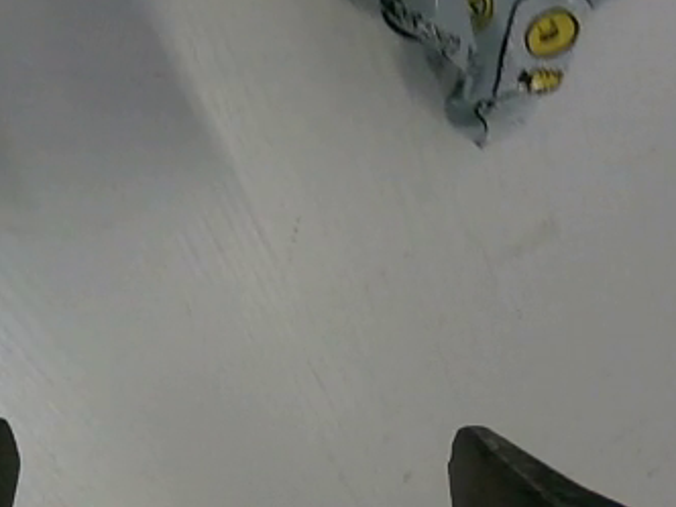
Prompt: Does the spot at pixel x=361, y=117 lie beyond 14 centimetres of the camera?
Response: yes

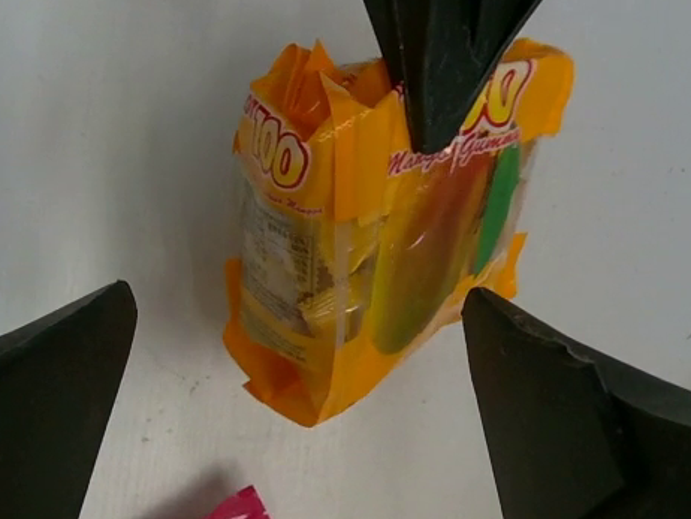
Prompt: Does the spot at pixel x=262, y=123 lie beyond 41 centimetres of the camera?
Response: no

